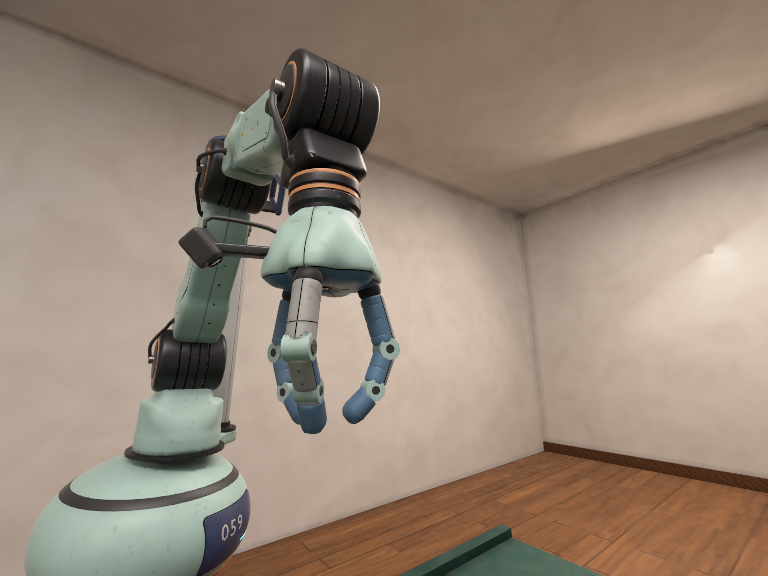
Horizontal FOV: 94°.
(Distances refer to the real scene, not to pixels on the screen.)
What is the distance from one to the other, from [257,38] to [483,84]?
1553 millimetres

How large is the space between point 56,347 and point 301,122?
92.50 inches

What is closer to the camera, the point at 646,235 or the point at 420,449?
the point at 420,449

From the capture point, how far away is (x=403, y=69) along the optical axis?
244.9cm

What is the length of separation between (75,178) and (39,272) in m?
0.573

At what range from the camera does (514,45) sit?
228.5 centimetres

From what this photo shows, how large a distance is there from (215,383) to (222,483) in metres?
0.180

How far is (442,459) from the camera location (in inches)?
133.26

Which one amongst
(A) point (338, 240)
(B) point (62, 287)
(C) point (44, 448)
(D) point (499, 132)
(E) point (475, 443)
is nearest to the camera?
(A) point (338, 240)

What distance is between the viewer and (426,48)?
2.288 metres

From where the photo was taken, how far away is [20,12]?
198.4 centimetres

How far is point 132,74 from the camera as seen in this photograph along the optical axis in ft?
7.654

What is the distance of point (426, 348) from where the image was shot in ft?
11.502

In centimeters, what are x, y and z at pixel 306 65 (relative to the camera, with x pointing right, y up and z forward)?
(-5.9, 16.8, 27.1)

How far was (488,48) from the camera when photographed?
2.301 meters

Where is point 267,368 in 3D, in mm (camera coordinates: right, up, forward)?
(-825, -570, 2536)

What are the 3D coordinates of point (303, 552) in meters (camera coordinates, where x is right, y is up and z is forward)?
(-0.500, -1.642, 2.223)

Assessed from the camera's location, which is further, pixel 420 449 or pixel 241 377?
pixel 420 449

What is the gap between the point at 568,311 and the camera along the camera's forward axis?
14.337 feet

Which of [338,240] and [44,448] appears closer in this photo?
[338,240]

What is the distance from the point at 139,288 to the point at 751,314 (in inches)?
188.14

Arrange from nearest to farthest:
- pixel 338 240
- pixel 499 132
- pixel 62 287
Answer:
pixel 338 240
pixel 62 287
pixel 499 132

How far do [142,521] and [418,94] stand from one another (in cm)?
287.0
